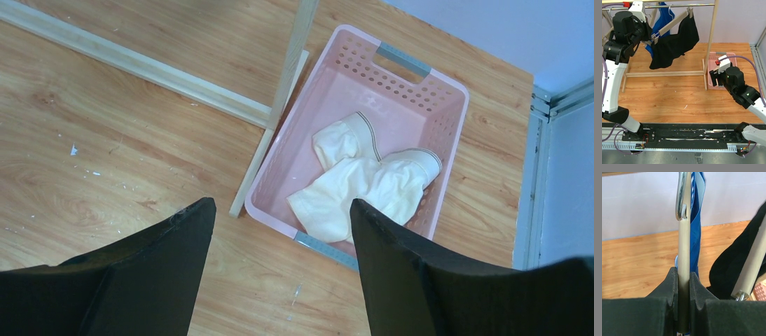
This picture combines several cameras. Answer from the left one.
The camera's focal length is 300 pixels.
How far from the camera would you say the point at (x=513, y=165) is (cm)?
49.7 centimetres
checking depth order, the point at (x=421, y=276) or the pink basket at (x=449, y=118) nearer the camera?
The point at (x=421, y=276)
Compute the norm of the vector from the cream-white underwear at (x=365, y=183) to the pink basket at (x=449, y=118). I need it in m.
0.169 metres
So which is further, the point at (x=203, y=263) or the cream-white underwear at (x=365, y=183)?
The cream-white underwear at (x=365, y=183)
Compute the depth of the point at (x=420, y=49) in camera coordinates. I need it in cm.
53.7 centimetres
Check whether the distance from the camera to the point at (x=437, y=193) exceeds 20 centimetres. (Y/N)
Y
